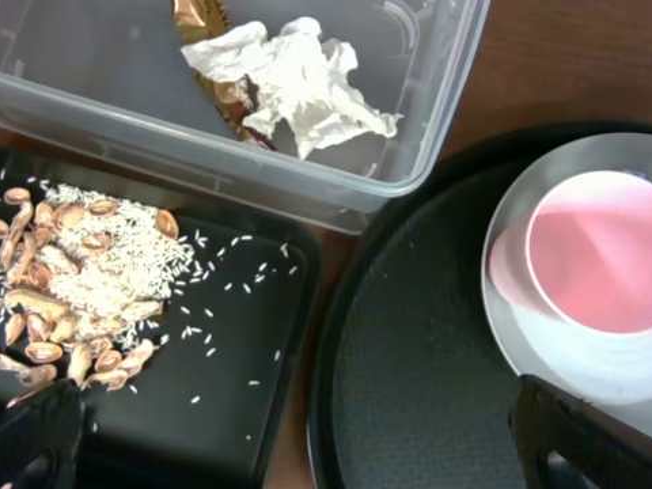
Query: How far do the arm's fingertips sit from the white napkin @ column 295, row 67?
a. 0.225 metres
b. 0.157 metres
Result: a
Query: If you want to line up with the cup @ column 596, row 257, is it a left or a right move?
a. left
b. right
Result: b
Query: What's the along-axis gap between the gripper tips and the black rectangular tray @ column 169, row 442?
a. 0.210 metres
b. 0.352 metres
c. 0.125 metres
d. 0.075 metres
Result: c
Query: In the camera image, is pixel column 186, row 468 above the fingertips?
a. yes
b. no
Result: b
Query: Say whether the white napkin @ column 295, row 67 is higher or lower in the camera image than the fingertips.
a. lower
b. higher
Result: b
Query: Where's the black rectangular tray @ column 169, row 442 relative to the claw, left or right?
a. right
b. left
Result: b
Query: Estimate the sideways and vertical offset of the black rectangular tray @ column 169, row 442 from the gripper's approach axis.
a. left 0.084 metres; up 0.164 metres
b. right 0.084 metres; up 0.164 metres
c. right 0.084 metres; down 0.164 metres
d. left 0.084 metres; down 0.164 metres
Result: d
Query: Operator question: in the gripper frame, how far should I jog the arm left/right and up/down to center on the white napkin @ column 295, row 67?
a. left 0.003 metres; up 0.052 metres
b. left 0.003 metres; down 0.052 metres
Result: a
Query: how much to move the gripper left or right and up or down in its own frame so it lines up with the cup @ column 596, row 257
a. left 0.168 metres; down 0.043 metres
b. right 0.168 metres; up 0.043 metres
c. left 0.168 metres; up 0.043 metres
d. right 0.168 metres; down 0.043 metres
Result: d
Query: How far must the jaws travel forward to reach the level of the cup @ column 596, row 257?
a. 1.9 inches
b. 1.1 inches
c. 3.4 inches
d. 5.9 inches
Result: d
